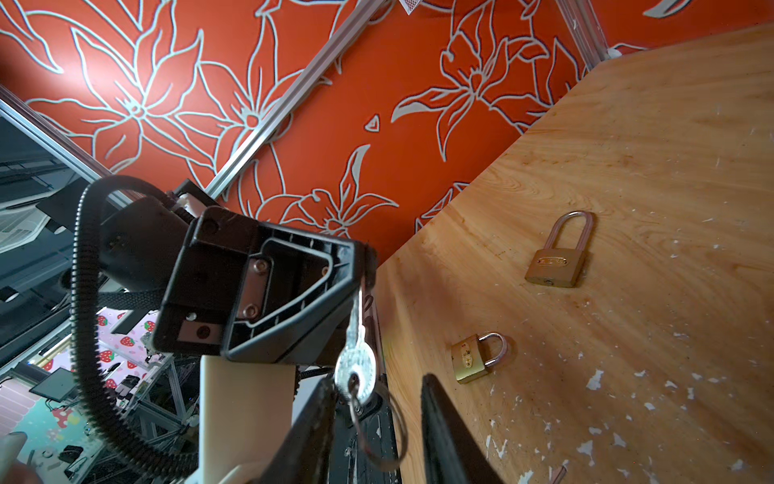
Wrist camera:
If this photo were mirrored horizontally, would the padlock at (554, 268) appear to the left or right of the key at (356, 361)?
Left
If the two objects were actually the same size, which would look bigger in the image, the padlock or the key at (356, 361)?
The key
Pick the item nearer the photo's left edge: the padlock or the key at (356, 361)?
The key
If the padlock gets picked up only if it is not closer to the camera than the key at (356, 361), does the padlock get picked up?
Yes
